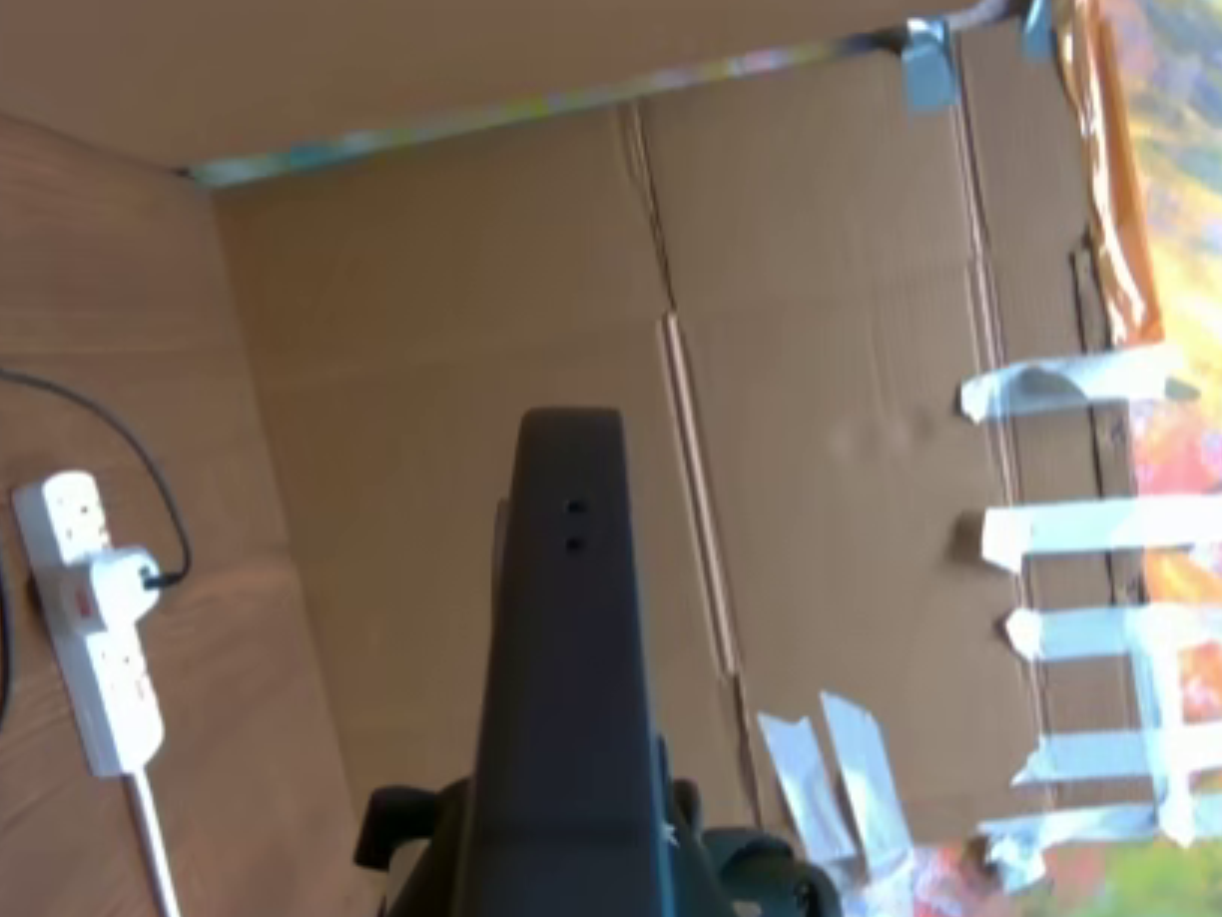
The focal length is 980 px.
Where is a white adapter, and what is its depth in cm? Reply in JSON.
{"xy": [94, 594], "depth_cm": 61.5}
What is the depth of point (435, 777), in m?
1.059
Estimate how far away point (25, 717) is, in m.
0.602
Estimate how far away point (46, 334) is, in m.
0.692
